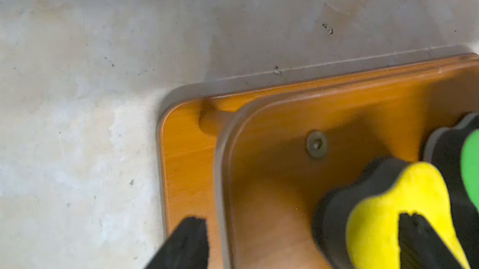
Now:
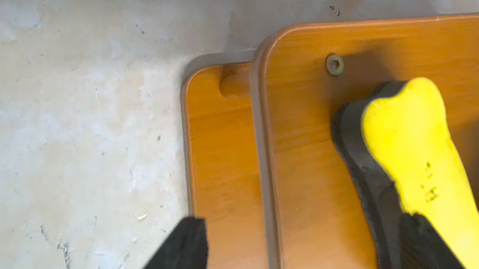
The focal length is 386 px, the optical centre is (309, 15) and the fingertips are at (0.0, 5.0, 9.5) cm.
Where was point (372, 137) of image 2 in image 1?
[359, 252]
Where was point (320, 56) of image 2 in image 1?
[299, 135]
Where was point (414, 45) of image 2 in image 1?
[412, 106]
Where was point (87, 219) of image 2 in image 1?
out of view
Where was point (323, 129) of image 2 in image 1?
[302, 226]
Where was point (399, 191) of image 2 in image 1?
out of view
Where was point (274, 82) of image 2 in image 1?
[242, 176]
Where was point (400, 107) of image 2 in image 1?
[394, 207]
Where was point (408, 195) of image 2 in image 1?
out of view
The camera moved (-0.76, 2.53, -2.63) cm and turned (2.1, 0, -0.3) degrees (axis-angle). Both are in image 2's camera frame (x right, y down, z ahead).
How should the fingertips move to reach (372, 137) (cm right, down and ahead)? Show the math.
Same point in image 1: (359, 252)
Lens distortion: small
With the camera's turn undone = (359, 252) rotated by (-2.1, 0, 0.3) degrees = (359, 272)
Parallax in y = 272 - 137 = 135 px
Pixels from centre = 272 - 15 = 257 px
Depth = (focal length × move down - pixels from centre × move ahead) / parallax = (386 × 2.53 - 257 × (-2.63)) / 135 = (976.58 - (-675.91)) / 135 = 1652.49 / 135 = 12.2 cm
Right of the camera ≈ 2.0 cm
Down from the camera ≈ 3.6 cm
From the fingertips = (right, down, depth) - fingertips = (2.0, 3.6, 12.2) - (0.0, 5.0, 9.5) = (2.0, -1.4, 2.7) cm
Is that point where the fingertips would close? no
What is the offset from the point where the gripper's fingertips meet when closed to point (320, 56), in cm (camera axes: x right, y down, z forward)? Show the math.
Same point in image 1: (299, 135)
Lens distortion: small
With the camera's turn undone = (299, 135) rotated by (-2.1, 0, 0.3) degrees = (298, 151)
Parallax in y = 151 - 56 = 95 px
Pixels from centre = 151 - 15 = 136 px
Depth = (focal length × move down - pixels from centre × move ahead) / parallax = (386 × 2.53 - 136 × (-2.63)) / 95 = (976.58 - (-357.68)) / 95 = 1334.26 / 95 = 14.0 cm
Right of the camera = (x - centre x) × depth / focal length = (320 - 309) × 14.0 / 386 = 0.4 cm
Down from the camera = (y - centre y) × depth / focal length = (56 - 15) × 14.0 / 386 = 1.5 cm
From the fingertips = (right, down, depth) - fingertips = (0.4, 1.5, 14.0) - (0.0, 5.0, 9.5) = (0.4, -3.5, 4.5) cm
Is that point where the fingertips would close? no
